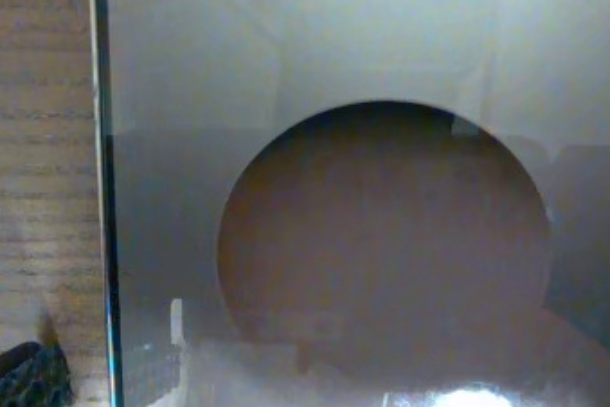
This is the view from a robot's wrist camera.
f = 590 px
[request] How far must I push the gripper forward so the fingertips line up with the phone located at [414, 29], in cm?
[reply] about 0.9 cm
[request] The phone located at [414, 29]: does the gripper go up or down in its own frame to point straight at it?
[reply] up
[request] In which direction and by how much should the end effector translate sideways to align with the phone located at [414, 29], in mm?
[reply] right by 11 mm
